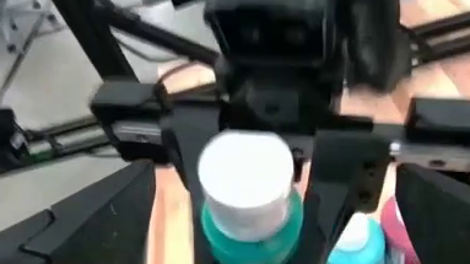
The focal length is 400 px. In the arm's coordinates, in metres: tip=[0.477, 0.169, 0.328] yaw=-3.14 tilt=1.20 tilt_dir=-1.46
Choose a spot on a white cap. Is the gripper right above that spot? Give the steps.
White cap: pixel (246, 179)
Spot straight below the gripper: (278, 179)
Error right in the picture ≈ -0.008 m
Error up in the picture ≈ 0.000 m
Picture right, in the arm's axes = (cos(yaw), sin(yaw)) = (cos(-3.14), sin(-3.14)) = (-1.000, -0.002)
Picture up, in the arm's axes = (-sin(yaw), cos(yaw)) = (0.002, -1.000)
Move = error right × picture right + error up × picture up = -0.008 × (-1.000, -0.002) + 0.000 × (0.002, -1.000) = (0.008, 0.000) m
New position = tip + move = (0.477, 0.169) + (0.008, 0.000) = (0.485, 0.169) m
Length of the move = √(0.008² + 0.000²) = 0.008 m
Lined up (within 0.02 m)? 0.008 < 0.02, so yes
